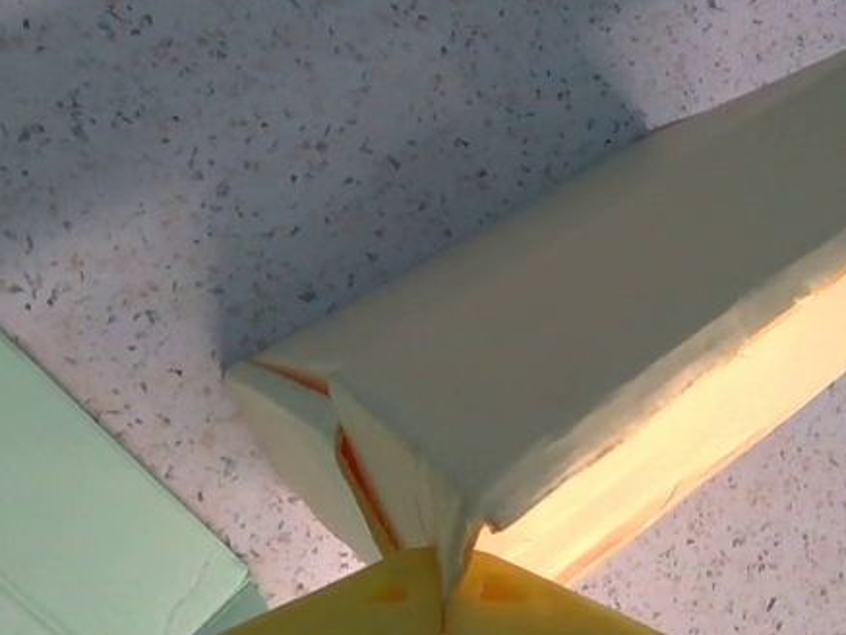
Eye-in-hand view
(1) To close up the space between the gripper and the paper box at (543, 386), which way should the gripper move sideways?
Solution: right
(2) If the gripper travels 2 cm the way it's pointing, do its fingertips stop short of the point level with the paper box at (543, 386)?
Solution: nope
